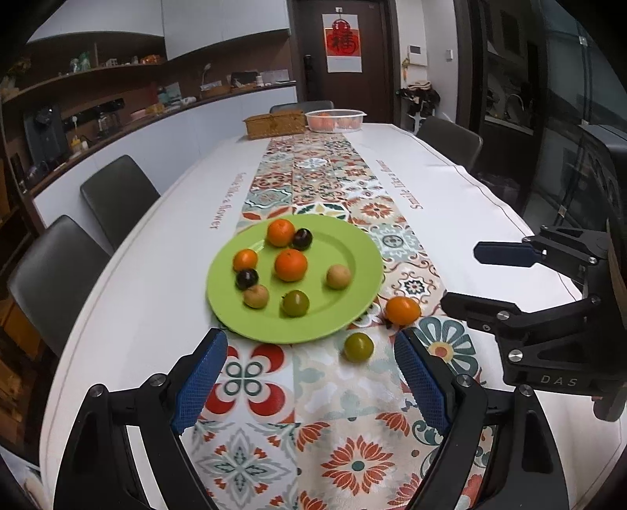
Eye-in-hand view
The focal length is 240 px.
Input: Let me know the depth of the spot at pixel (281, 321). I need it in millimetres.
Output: I'd estimate 240 millimetres.
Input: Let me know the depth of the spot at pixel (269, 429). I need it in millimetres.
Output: I'd estimate 172 millimetres.
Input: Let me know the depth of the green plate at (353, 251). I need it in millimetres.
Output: I'd estimate 309 millimetres.
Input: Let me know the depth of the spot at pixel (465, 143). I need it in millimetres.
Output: I'd estimate 551 millimetres.
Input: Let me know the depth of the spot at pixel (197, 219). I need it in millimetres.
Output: I'd estimate 446 millimetres.
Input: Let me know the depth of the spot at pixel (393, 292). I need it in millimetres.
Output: I'd estimate 270 millimetres.
